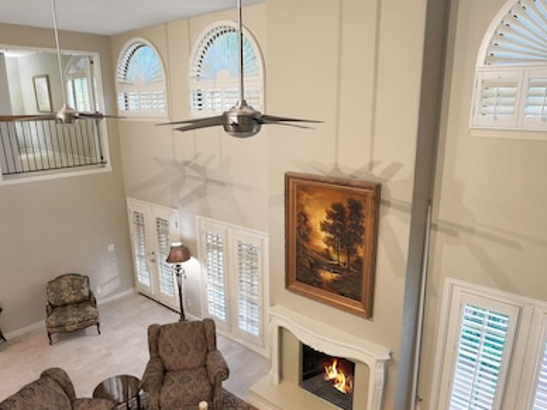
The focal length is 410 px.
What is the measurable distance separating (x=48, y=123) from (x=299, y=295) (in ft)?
24.6

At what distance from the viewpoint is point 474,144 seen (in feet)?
12.3

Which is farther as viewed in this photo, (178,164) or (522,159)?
(178,164)

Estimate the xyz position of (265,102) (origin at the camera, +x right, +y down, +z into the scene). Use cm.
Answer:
(-9, -131, 519)

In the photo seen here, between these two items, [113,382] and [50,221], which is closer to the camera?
[113,382]

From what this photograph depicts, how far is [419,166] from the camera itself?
3808 millimetres

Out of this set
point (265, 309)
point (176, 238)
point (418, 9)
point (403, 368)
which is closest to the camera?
point (418, 9)

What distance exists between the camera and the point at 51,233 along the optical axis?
7.06 meters

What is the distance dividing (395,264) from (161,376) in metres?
3.16

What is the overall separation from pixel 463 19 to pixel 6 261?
7.16 m

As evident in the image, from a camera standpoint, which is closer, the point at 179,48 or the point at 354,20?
the point at 354,20

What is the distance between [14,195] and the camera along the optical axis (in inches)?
260

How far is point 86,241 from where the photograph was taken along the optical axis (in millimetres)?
7552

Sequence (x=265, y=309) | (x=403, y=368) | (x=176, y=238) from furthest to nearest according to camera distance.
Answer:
(x=176, y=238) > (x=265, y=309) > (x=403, y=368)

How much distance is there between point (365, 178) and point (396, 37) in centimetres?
132

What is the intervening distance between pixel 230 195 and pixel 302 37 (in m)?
2.66

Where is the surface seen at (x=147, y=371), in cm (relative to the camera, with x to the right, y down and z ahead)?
(-153, 203, 497)

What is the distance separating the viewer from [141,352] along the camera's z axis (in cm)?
640

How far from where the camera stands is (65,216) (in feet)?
23.7

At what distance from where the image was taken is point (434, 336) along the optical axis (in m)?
4.29

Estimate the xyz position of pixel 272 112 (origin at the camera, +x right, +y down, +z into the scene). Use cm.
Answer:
(0, -108, 472)

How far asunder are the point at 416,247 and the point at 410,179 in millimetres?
746

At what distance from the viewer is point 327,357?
500cm
